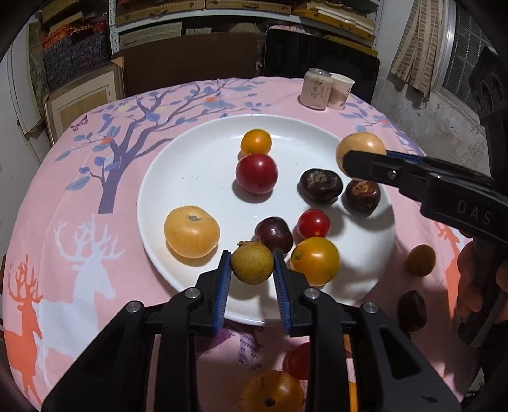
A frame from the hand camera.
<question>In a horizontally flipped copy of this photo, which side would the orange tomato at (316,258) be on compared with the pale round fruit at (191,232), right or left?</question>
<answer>Left.</answer>
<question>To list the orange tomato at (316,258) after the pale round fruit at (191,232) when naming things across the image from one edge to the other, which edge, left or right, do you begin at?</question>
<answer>Left.</answer>
